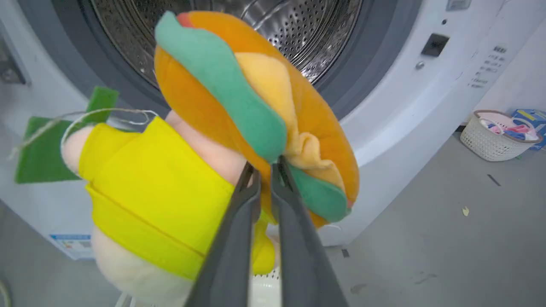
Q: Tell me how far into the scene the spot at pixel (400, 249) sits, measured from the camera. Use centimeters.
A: 55.4
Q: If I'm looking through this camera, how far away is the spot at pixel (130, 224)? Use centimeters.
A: 9.4
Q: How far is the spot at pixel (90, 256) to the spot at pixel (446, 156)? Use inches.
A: 49.4
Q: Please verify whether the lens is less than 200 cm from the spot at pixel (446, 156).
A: yes
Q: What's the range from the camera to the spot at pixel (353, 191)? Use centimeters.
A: 12.8
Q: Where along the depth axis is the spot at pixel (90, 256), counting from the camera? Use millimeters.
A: 384
